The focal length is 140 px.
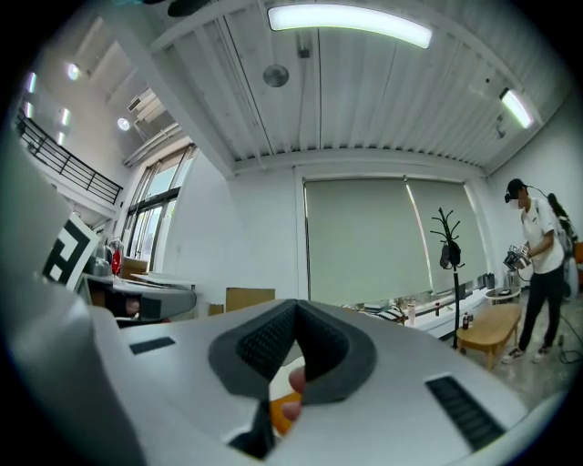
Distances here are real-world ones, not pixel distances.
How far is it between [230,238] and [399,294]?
7.737ft

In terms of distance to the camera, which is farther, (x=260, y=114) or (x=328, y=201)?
(x=328, y=201)

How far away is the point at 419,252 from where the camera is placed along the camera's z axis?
156.2 cm

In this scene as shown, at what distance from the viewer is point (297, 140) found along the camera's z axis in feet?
5.75

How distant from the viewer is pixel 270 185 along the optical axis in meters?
1.93

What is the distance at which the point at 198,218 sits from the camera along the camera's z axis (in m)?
1.93

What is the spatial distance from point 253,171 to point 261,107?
96.0 centimetres

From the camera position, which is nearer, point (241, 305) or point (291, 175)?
point (241, 305)

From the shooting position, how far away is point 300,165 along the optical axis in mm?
1955

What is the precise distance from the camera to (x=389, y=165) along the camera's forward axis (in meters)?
1.85

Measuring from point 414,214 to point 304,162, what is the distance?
6.153ft

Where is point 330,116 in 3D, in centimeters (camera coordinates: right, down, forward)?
(42.9, -144.4, 137.5)

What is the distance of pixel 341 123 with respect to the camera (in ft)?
4.76

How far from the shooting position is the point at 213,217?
1.89 meters

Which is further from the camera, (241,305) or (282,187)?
(282,187)

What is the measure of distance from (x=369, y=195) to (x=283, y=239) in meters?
1.43

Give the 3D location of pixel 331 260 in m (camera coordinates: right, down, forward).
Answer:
(0.450, 0.347, 1.691)
